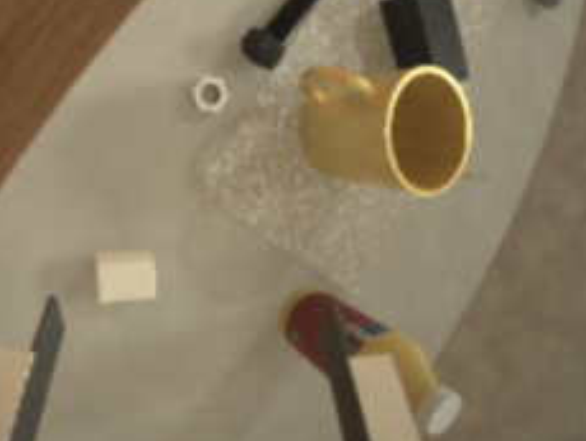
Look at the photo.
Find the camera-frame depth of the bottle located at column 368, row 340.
The bottle located at column 368, row 340 sits about 31.7 centimeters away.
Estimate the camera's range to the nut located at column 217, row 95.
Estimated at 33.0 centimeters.
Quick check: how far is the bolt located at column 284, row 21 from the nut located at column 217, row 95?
Around 8.0 centimeters.
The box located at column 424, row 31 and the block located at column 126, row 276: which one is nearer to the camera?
The block sits closer.
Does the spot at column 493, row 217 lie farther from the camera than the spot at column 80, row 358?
Yes
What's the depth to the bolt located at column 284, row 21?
About 32.7 centimeters from the camera.
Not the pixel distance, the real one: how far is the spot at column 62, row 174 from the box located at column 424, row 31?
32.8 centimeters or so.
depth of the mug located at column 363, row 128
I'd estimate 29.9 centimeters.
